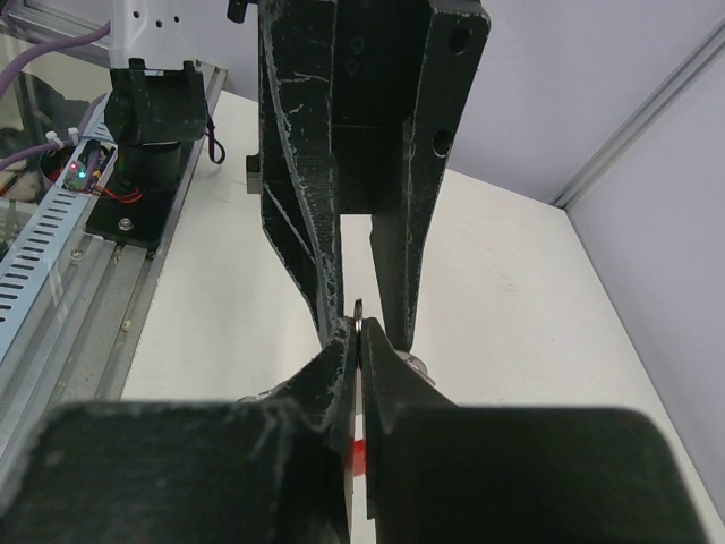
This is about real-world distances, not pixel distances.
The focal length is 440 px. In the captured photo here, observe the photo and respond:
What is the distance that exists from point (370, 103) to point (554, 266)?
2.239ft

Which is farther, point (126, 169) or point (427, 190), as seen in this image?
point (126, 169)

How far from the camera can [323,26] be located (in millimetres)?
129

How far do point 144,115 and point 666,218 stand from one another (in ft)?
2.569

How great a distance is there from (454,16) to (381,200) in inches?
2.86

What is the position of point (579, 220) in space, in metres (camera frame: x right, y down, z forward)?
(0.445, -0.113, 0.907)

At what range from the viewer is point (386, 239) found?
0.580 ft

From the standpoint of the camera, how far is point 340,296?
157mm

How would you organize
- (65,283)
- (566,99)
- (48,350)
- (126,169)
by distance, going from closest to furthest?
(48,350) → (65,283) → (126,169) → (566,99)

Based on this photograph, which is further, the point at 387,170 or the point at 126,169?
the point at 126,169

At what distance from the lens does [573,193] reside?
93.0 centimetres

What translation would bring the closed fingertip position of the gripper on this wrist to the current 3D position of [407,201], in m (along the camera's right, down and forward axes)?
(0.017, -0.044, 0.008)

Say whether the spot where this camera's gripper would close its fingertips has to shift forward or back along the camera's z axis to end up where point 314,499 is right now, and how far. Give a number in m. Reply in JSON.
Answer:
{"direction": "back", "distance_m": 0.095}

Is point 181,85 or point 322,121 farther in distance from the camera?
point 181,85

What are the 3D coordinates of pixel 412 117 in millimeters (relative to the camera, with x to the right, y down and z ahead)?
(17, -54, 150)

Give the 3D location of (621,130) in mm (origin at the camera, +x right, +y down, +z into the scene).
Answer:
(492, -276, 835)

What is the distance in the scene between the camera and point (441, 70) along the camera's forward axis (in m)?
0.143

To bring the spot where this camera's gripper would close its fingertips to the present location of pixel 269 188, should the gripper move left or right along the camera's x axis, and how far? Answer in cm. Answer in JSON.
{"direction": "left", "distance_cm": 3.8}

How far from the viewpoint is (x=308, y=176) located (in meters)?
0.147

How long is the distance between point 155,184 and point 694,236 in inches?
30.46

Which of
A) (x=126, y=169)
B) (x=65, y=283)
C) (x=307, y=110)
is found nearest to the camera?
(x=307, y=110)

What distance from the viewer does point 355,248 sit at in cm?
58.4

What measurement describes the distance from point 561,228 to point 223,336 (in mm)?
697

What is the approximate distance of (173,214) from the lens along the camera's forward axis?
0.496 meters

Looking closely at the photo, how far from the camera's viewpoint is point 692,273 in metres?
0.672

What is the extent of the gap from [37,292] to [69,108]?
0.411 meters

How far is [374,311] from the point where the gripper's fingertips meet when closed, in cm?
37.9
